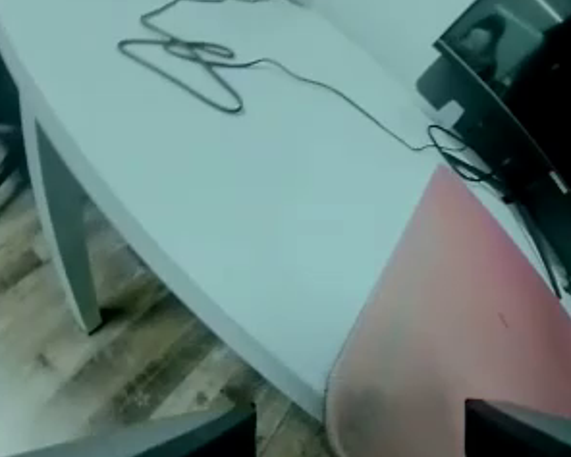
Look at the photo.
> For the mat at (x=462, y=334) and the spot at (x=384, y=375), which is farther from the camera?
mat at (x=462, y=334)
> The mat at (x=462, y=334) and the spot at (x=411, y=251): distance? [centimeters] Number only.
7.0
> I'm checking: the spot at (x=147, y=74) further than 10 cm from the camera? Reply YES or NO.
YES
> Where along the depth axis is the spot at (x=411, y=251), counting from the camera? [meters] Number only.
0.196
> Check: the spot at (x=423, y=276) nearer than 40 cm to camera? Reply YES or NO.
YES
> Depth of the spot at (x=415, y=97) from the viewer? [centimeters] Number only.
53.6
